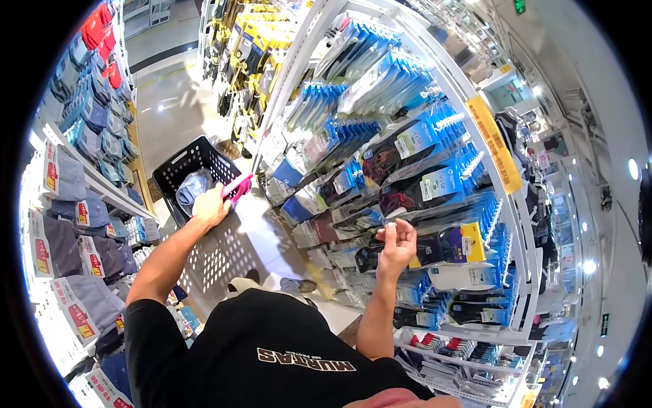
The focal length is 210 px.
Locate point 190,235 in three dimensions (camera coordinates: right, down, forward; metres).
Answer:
(-0.308, 0.035, 0.349)

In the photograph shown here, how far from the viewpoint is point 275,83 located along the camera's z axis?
69.9 cm

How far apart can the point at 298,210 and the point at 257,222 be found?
722 millimetres

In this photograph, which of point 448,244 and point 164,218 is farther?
point 164,218

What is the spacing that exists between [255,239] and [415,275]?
1.174 m

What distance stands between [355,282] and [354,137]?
0.706 metres

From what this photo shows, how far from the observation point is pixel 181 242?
1.052ft

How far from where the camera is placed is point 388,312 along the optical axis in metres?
0.416

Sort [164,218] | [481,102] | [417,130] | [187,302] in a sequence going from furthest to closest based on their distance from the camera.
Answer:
[164,218] → [187,302] → [481,102] → [417,130]

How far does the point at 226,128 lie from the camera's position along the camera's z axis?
1471mm

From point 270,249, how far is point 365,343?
1.254 metres

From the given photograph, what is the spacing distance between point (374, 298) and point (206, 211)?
436 mm

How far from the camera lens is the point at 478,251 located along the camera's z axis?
0.394 meters

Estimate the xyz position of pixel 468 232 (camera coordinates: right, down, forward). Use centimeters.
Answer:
(29.8, 3.4, 41.4)

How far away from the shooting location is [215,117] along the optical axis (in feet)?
5.012

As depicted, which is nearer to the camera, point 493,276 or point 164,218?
point 493,276

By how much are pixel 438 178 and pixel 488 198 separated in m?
0.218

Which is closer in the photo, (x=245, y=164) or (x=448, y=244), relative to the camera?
(x=448, y=244)

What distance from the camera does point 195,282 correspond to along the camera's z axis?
1.215 m

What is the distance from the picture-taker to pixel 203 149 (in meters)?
0.988

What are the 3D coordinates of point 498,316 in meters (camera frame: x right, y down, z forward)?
(0.495, 0.308, 0.452)

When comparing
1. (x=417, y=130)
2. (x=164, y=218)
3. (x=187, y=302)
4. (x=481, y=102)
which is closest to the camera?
(x=417, y=130)

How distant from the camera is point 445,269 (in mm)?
533
